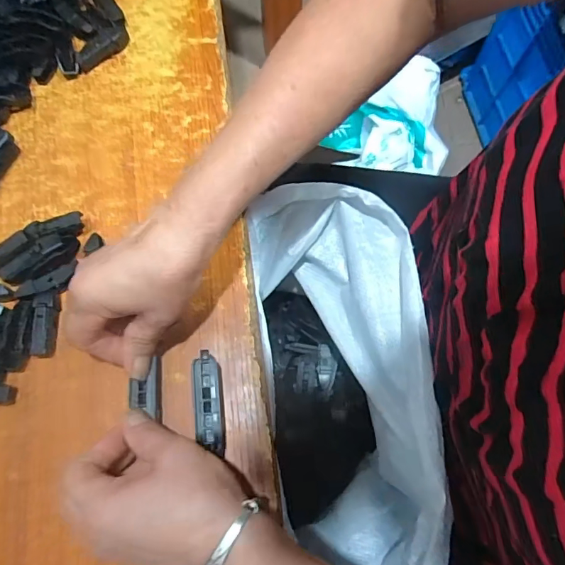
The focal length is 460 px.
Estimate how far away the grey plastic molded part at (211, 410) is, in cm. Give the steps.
Endpoints: (205, 350), (211, 452)
Real size ≈ 7.4 cm
Apparent size = √((211 − 205)² + (452 − 350)²) = 102 px
Depth = focal length × real size / apparent size = 460 × 7.4 / 102 = 33.4 cm
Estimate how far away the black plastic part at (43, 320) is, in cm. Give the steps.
Endpoints: (47, 292), (42, 358)
Real size ≈ 5.1 cm
Apparent size = √((47 − 42)² + (358 − 292)²) = 66 px
Depth = focal length × real size / apparent size = 460 × 5.1 / 66 = 35.5 cm
